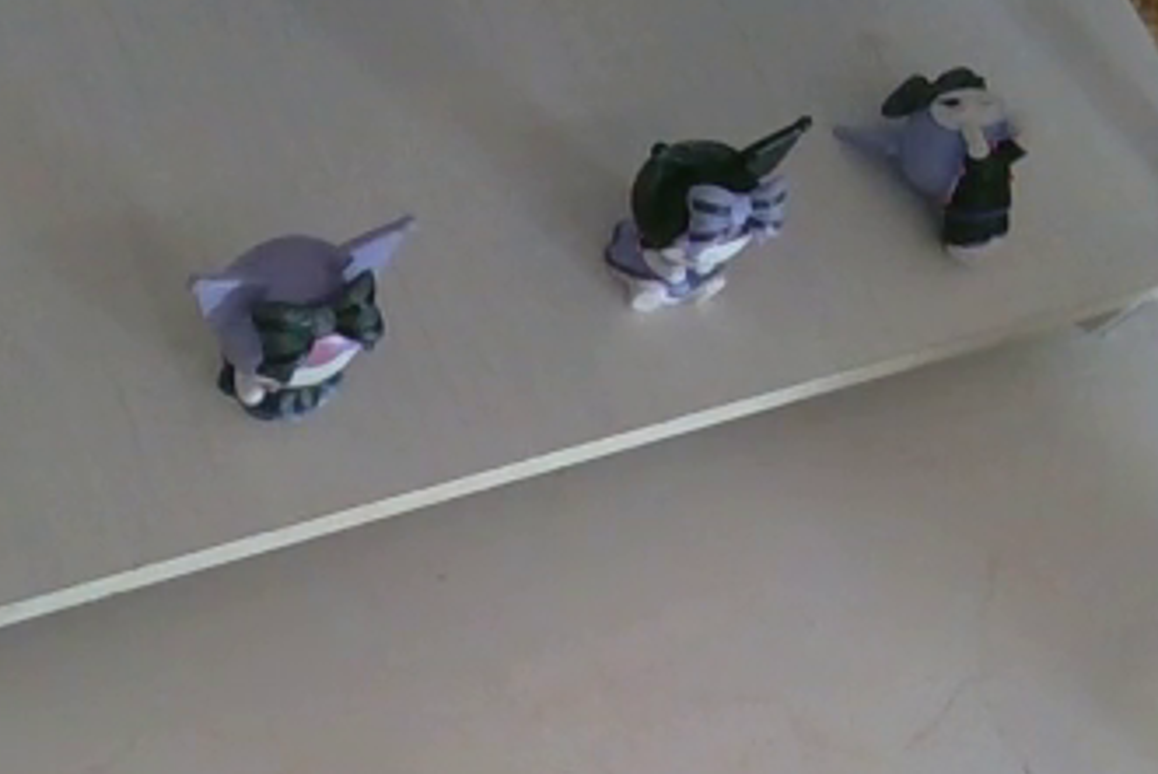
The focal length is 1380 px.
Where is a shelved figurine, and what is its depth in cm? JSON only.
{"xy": [708, 197], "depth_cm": 35.5}
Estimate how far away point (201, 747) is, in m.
0.384
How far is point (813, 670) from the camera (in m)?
0.450
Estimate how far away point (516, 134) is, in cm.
40.8
